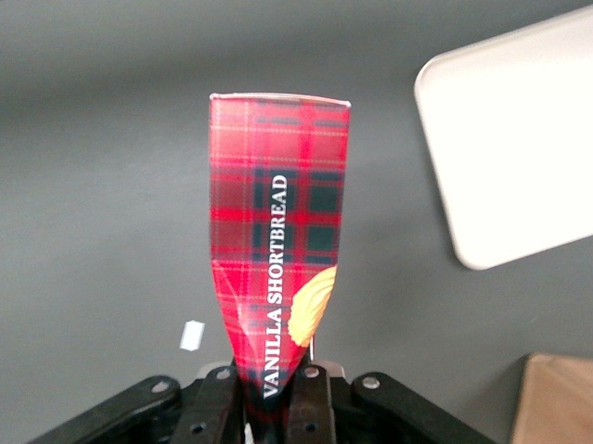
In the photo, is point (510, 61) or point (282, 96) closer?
point (282, 96)

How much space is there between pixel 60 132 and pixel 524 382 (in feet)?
2.200

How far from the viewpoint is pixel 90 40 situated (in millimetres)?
419

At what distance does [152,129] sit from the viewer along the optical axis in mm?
432

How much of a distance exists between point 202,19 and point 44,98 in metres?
0.209

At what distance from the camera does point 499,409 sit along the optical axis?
488mm

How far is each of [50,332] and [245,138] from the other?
489mm

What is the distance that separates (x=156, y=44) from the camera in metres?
0.422

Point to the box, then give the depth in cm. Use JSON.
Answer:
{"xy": [277, 231], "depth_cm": 10.9}

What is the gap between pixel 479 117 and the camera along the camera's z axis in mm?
439

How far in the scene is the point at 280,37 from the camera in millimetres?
425

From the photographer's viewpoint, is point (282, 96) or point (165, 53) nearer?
point (282, 96)

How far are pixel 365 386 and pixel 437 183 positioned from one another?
1.276ft

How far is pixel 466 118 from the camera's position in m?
0.439

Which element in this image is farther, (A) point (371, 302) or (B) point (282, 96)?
(A) point (371, 302)

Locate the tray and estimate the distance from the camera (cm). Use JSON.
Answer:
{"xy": [521, 130], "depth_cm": 44.2}

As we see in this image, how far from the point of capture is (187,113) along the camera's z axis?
0.431 metres

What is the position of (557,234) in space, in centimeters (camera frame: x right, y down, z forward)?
(33.7, 1.6, 45.9)

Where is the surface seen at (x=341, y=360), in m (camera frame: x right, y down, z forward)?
(0.060, 0.183, 0.473)
